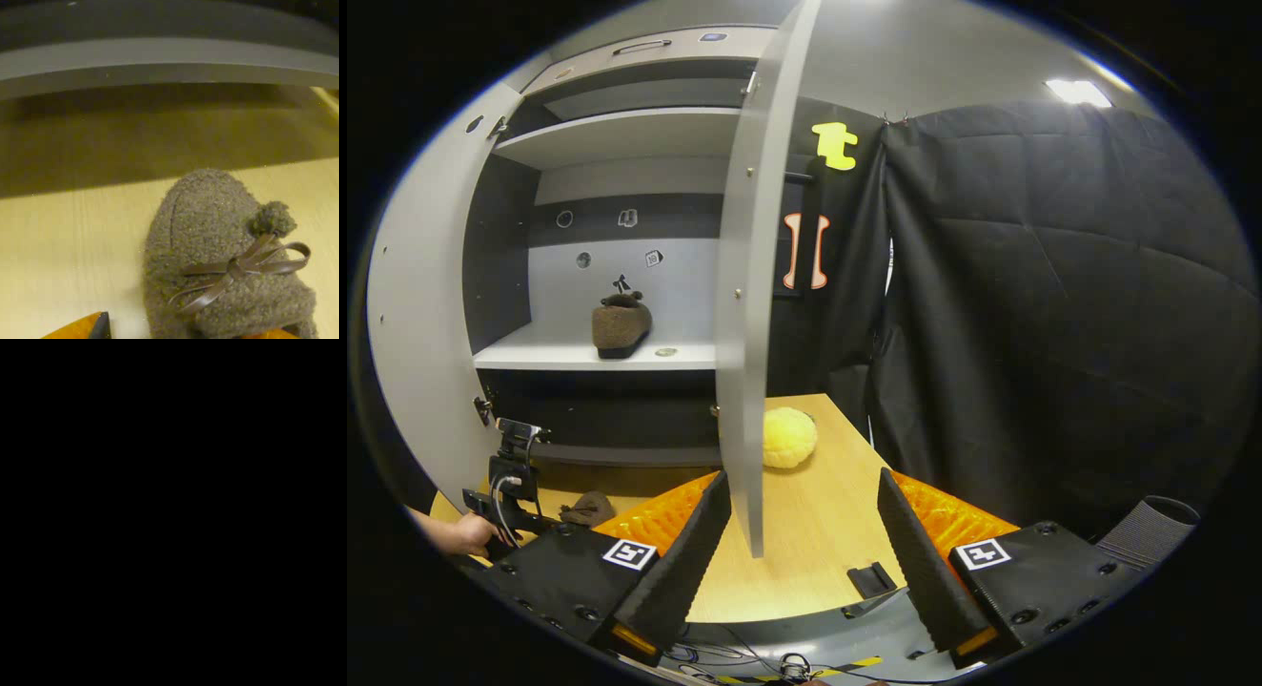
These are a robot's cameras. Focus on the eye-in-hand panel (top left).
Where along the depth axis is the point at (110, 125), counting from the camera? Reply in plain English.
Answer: 24.6 cm.
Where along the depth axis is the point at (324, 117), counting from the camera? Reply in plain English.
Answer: 29.9 cm.
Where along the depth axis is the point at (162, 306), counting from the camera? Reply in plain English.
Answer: 11.2 cm.
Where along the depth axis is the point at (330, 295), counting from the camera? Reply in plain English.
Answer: 15.7 cm.
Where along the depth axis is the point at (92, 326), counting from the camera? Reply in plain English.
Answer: 11.3 cm.
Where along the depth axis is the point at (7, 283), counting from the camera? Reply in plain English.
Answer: 14.0 cm.
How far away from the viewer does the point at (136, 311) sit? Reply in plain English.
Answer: I'd say 14.2 cm.
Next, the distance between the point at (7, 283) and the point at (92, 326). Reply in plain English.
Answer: It's about 7.0 cm.
